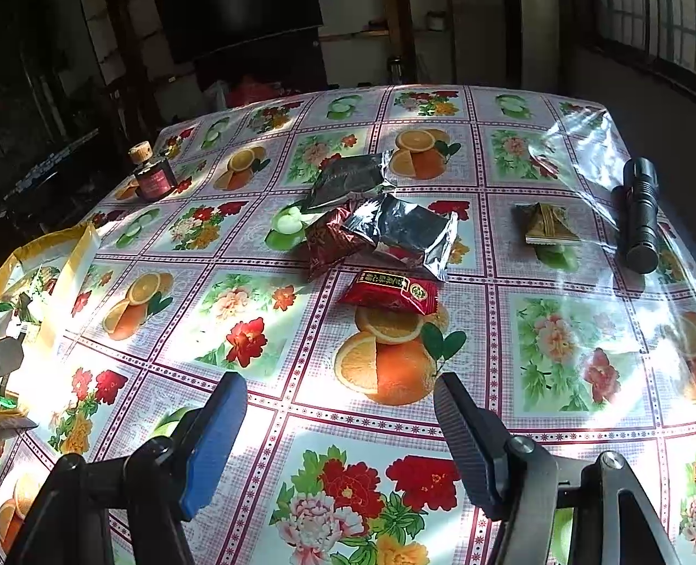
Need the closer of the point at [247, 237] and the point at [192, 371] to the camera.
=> The point at [192, 371].
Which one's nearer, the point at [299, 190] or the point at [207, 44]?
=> The point at [299, 190].
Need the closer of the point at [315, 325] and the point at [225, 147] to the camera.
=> The point at [315, 325].
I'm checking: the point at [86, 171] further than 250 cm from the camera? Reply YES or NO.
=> NO.
